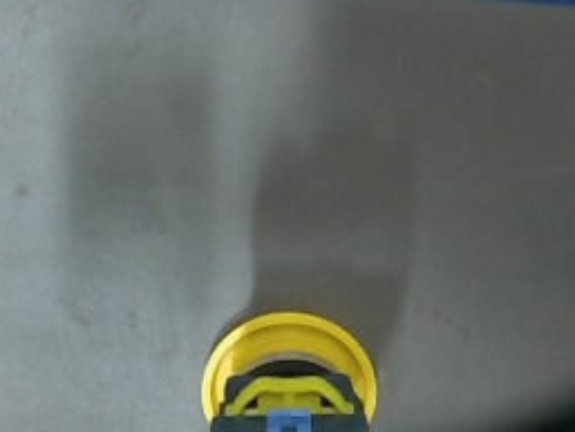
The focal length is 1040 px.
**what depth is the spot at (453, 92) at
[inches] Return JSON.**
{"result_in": 8.6}

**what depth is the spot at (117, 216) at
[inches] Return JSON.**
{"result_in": 8.9}

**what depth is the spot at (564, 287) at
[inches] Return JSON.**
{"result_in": 9.1}

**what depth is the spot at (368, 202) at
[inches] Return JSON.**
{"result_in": 8.8}

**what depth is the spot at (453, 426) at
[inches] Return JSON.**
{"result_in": 9.5}

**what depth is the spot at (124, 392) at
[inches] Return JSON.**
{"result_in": 9.4}

